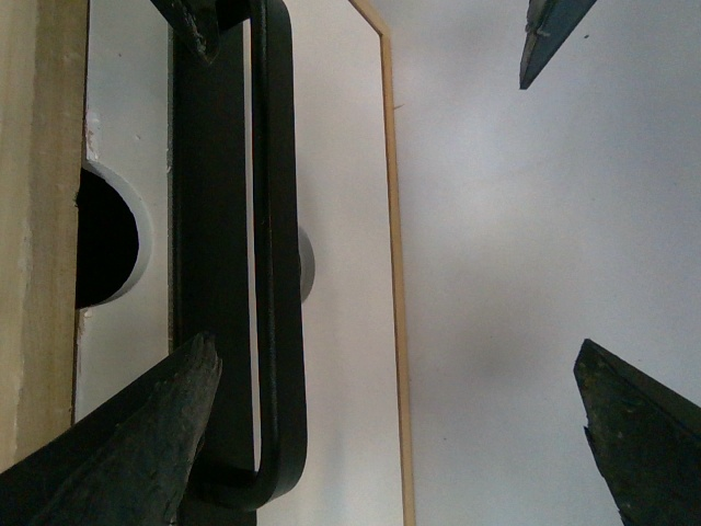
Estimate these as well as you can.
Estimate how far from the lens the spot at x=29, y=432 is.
approximately 0.100 m
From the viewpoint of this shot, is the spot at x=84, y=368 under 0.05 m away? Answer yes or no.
no
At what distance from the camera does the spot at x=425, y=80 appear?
approximately 0.285 m
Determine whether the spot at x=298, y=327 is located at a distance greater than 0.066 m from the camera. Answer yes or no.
yes
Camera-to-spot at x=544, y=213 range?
approximately 0.239 m
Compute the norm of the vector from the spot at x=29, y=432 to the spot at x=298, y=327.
approximately 0.068 m
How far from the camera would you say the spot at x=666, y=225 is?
approximately 0.208 m
